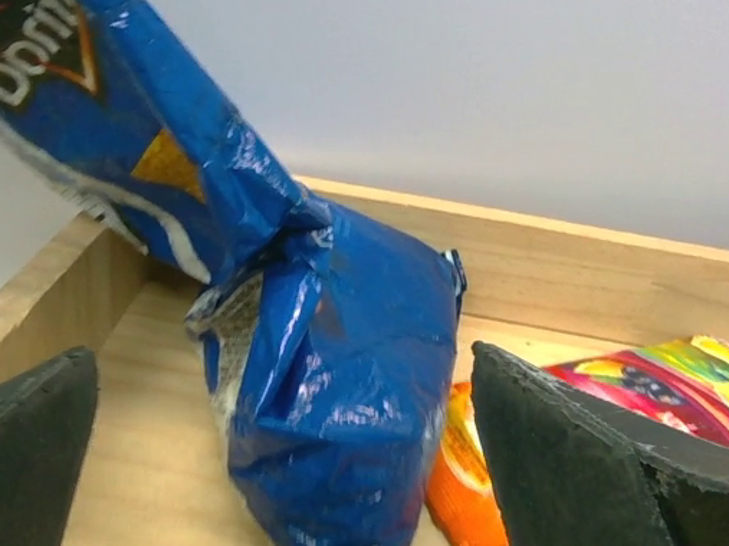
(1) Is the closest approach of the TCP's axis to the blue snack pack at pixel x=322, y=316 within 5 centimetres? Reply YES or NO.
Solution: YES
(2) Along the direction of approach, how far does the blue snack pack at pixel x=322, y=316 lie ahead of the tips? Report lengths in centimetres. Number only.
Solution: 2.8
